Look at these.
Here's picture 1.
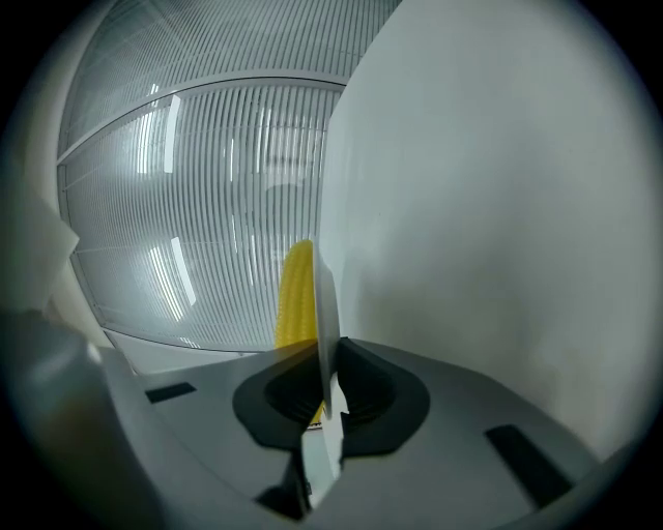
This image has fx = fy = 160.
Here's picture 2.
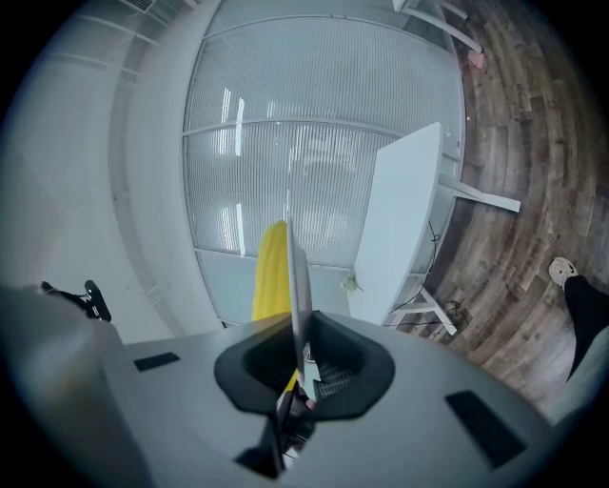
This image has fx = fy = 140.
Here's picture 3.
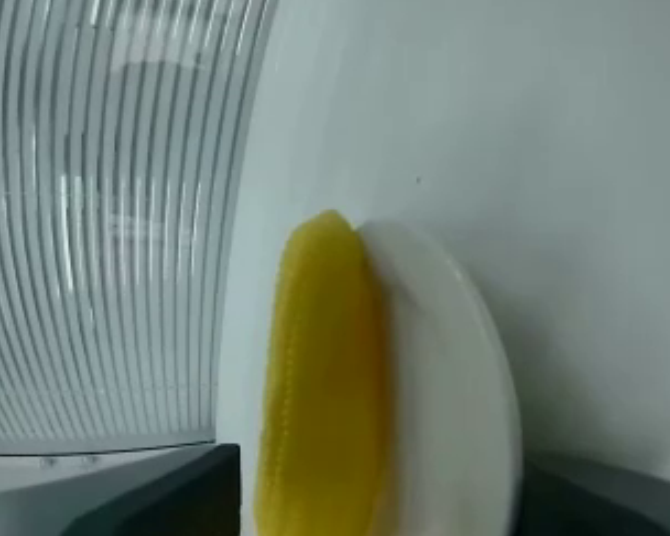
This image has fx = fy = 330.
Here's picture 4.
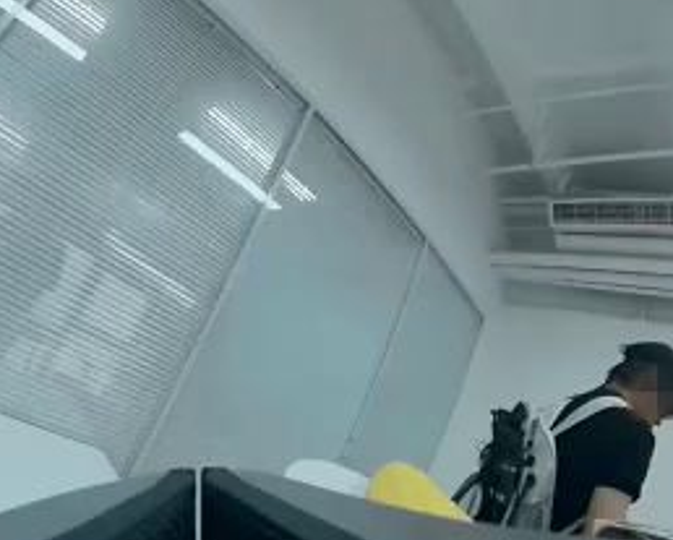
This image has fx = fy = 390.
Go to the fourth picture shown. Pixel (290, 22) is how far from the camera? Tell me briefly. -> Maybe 157.4 cm.
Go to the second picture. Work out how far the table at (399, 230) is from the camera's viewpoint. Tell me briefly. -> Depth: 56.4 cm.
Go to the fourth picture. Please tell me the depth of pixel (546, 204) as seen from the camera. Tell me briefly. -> 316.5 cm from the camera.
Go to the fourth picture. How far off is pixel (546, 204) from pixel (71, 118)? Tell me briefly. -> About 328.4 cm, straight-line.
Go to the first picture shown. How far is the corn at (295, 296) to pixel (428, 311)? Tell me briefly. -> roughly 9.2 cm
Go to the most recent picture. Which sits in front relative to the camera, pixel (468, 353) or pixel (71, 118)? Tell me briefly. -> It looks like pixel (71, 118) is nearer.
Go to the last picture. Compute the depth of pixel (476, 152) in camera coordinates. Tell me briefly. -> The depth is 292.0 cm.
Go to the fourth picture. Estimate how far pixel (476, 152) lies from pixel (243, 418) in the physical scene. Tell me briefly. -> ~245.1 cm
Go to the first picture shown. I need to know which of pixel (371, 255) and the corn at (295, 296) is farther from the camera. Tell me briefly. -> It's pixel (371, 255).
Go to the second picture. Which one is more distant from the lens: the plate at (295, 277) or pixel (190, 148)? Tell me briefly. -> The farther one is pixel (190, 148).
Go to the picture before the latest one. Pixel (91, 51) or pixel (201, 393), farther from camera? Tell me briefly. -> Pixel (201, 393) is deeper.
